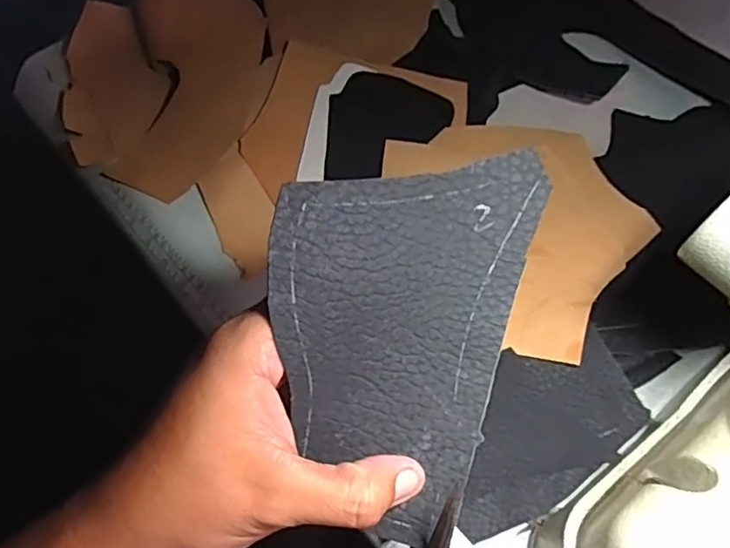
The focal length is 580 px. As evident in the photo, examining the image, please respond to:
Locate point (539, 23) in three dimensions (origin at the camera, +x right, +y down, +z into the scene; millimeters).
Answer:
(156, -227, 586)

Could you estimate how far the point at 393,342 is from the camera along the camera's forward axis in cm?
24.4

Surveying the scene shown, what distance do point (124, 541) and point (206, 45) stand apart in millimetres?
430

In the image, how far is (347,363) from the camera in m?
0.239

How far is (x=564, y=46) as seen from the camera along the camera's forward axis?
56.9cm

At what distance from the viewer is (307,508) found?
20.9 centimetres

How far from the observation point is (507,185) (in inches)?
9.68

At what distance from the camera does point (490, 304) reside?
24.8cm

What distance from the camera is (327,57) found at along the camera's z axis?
508 mm

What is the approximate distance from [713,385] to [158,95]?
1.535 feet

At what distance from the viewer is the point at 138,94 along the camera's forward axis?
0.511 meters

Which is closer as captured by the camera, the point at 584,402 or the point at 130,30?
the point at 584,402

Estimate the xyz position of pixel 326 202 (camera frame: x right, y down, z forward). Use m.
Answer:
(-0.015, -0.026, 0.224)

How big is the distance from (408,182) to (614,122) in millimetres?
360

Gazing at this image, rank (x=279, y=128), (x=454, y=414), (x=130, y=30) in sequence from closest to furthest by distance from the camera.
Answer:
(x=454, y=414), (x=279, y=128), (x=130, y=30)

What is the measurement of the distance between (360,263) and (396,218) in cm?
2.3

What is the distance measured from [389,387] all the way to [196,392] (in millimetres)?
81

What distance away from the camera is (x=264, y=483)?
8.19 inches

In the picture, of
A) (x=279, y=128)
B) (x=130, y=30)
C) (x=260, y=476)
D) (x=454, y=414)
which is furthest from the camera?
(x=130, y=30)

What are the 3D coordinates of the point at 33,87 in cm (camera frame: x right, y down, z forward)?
(-30.9, -17.3, 53.2)

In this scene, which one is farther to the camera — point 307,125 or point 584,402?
point 307,125

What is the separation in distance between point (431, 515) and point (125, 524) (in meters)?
0.125

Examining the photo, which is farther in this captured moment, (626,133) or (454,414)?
(626,133)
